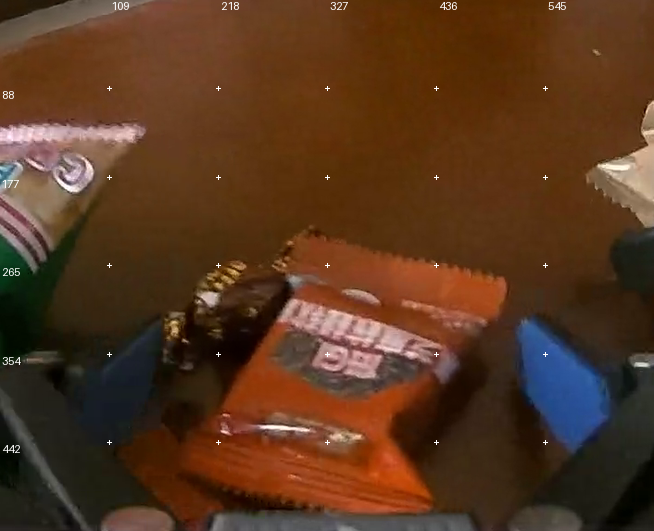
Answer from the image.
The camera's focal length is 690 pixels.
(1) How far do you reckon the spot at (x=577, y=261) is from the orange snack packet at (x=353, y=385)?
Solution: Approx. 10.2 centimeters.
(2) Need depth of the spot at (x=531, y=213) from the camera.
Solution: Approx. 23.2 centimeters.
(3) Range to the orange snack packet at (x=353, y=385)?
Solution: Approx. 14.9 centimeters.
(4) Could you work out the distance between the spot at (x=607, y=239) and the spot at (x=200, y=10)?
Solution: Approx. 26.9 centimeters.
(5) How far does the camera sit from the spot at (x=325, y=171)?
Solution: Approx. 25.8 centimeters.
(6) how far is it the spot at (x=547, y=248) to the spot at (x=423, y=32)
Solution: Approx. 16.3 centimeters.
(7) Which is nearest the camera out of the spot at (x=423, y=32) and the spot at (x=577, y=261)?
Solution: The spot at (x=577, y=261).
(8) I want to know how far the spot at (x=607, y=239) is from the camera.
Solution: Approx. 22.0 centimeters.
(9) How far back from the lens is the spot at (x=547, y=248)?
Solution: Approx. 21.9 centimeters.
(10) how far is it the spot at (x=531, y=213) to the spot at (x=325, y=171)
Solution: Approx. 7.8 centimeters.
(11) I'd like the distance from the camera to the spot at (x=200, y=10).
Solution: Approx. 37.6 centimeters.
